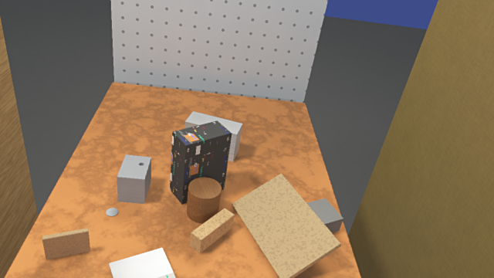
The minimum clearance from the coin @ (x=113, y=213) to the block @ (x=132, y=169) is 0.02 metres.
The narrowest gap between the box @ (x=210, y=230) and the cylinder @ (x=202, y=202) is 0.01 metres.
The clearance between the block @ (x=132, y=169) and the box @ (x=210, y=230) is 0.12 metres.
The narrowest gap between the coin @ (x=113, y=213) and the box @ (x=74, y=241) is 0.07 metres.
